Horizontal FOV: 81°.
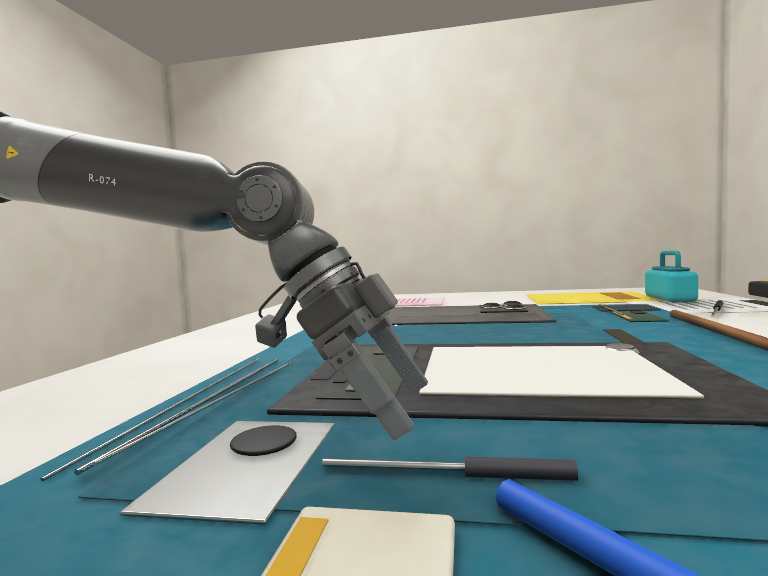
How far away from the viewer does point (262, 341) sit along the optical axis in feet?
1.53

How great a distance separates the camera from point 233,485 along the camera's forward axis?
1.339 ft

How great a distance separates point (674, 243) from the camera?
109.71 inches

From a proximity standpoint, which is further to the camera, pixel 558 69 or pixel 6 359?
pixel 558 69

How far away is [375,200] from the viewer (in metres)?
3.09

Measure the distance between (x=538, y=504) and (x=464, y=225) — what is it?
9.092 feet

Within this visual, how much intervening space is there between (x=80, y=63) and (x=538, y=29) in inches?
106.99

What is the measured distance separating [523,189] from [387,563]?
2.90 metres

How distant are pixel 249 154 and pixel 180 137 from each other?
1.830 feet

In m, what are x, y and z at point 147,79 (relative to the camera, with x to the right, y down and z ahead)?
(-1.624, -1.431, 3.095)

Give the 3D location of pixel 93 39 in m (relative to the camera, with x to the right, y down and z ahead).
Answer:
(-1.707, -1.460, 2.649)

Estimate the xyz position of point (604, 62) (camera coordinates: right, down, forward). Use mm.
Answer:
(1352, -1383, 2765)

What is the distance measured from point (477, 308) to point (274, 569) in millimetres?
1235

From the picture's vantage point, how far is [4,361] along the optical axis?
208.5 centimetres

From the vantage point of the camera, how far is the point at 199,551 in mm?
325

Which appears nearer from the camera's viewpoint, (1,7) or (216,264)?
(1,7)

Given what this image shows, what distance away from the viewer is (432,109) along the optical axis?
297.1 cm

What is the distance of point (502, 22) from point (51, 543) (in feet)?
10.77

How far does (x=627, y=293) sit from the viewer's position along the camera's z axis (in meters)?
1.78

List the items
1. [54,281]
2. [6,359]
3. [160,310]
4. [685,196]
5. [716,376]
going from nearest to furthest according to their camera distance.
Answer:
[716,376] → [6,359] → [54,281] → [685,196] → [160,310]

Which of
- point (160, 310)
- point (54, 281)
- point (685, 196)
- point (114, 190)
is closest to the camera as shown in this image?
point (114, 190)

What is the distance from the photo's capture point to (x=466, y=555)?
30.7 centimetres

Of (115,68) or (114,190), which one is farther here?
(115,68)
